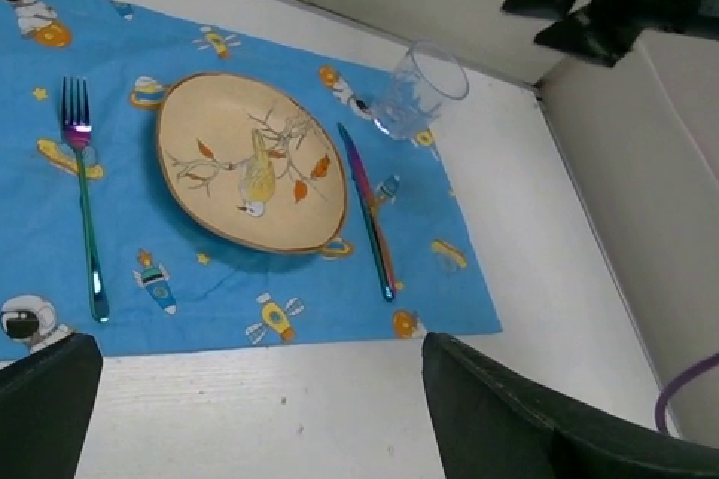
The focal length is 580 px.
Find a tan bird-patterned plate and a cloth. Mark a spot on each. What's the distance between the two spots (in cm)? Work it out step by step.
Tan bird-patterned plate: at (250, 164), depth ≈ 55.1 cm
Cloth: at (2, 268), depth ≈ 39.9 cm
Gap across the image ≈ 19.3 cm
Depth gap = 55.1 - 39.9 = 15.2 cm
Straight-line distance = √(gap across the image² + depth gap²) = √(19.3² + 15.2²) = 24.6 cm
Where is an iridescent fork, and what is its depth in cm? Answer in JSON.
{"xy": [75, 100], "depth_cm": 48.3}
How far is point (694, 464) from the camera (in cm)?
6.3
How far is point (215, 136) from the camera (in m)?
0.544
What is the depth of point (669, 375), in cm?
79.1
